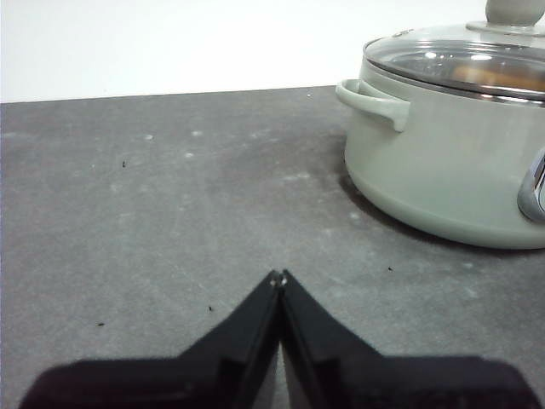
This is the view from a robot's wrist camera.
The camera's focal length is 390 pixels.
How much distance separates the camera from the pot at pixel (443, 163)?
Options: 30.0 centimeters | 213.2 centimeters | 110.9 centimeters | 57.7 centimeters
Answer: 30.0 centimeters
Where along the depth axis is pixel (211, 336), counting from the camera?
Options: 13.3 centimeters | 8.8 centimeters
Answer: 8.8 centimeters
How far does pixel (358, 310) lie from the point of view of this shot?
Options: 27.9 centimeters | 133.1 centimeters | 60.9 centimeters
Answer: 27.9 centimeters
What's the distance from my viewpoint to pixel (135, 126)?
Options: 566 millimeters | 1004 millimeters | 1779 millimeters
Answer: 566 millimeters
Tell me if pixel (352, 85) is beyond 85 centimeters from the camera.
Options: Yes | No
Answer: No
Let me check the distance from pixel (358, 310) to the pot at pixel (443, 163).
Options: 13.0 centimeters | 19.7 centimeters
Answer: 13.0 centimeters
